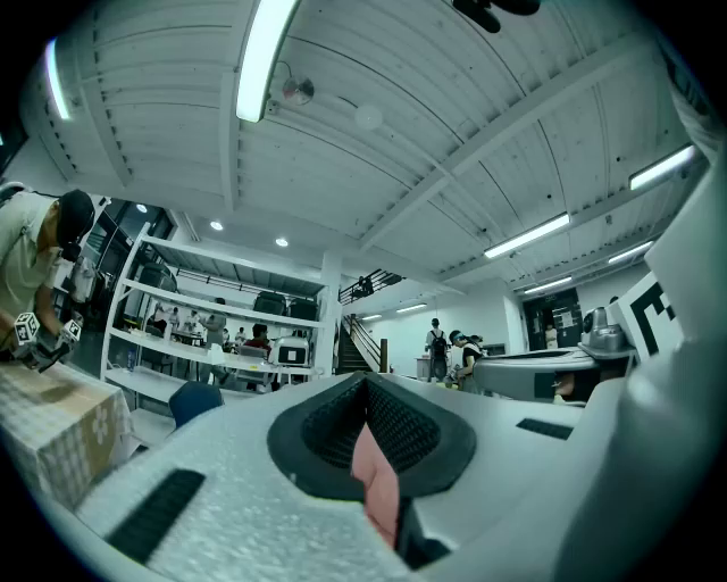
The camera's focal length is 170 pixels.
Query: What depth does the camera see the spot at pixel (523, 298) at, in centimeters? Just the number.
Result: 421.6
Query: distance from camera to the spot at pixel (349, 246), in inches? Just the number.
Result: 101.6
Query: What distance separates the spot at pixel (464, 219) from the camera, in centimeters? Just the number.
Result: 205.3
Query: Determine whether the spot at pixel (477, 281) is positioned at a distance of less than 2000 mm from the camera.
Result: no
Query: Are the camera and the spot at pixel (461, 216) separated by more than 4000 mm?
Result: no
